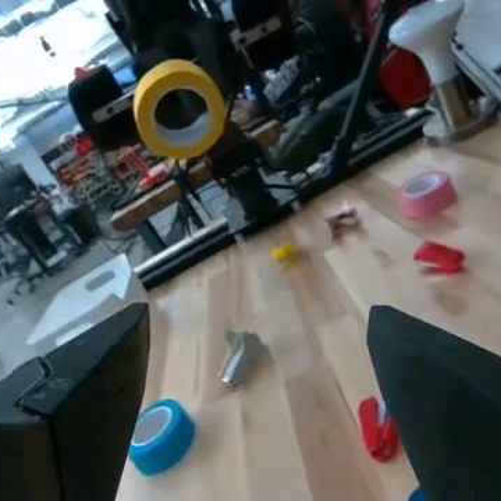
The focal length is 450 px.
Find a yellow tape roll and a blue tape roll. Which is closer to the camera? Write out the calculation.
Yellow tape roll: at (176, 75), depth ≈ 29.0 cm
Blue tape roll: at (163, 429), depth ≈ 38.3 cm
Depths: 29.0 < 38.3
Closer: yellow tape roll
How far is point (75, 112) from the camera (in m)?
0.353
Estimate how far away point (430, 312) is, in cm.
36.5
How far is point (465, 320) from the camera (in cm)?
33.7
